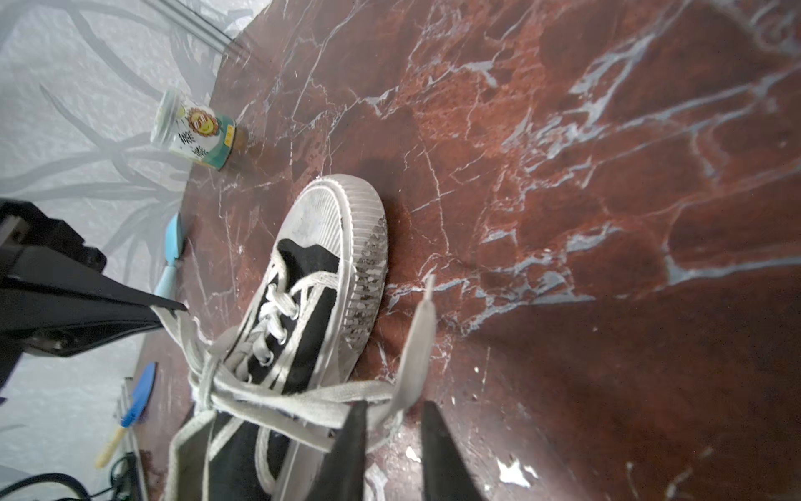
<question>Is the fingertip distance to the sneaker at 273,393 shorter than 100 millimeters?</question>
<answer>Yep.</answer>
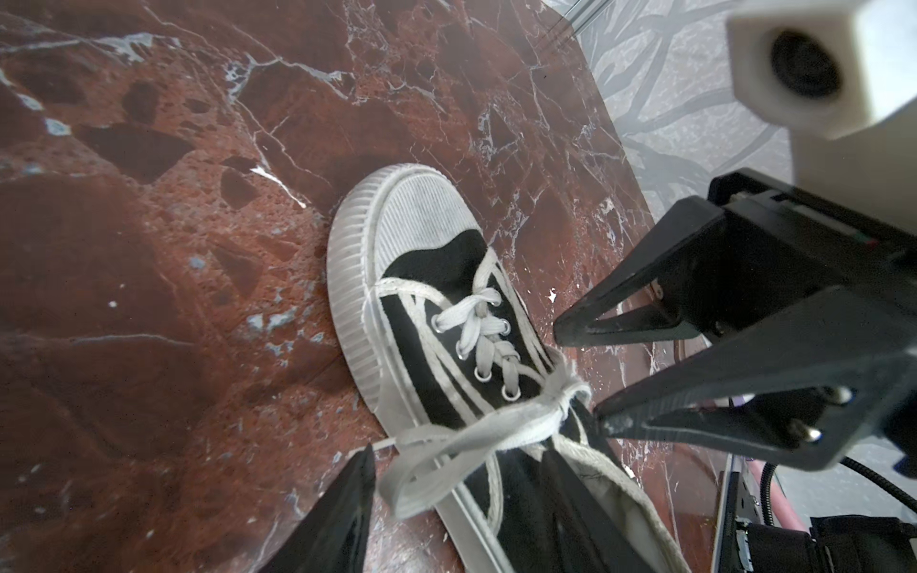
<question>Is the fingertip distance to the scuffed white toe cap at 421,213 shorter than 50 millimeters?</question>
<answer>Nope.</answer>
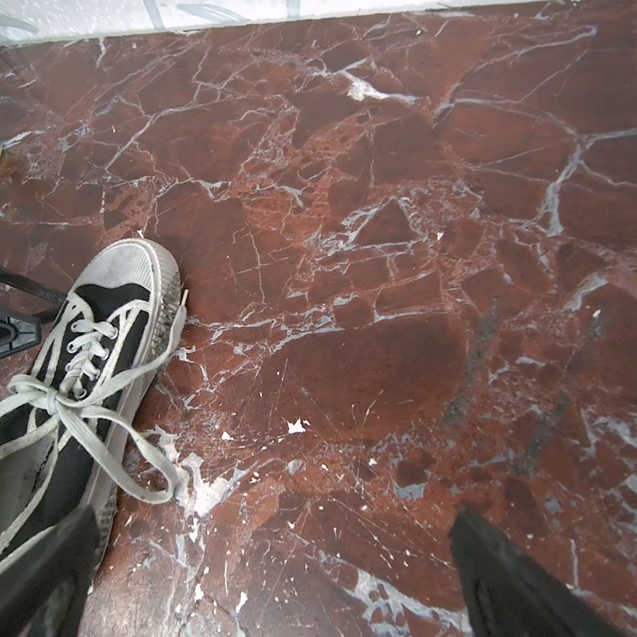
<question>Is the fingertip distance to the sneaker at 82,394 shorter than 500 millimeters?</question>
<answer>Yep.</answer>
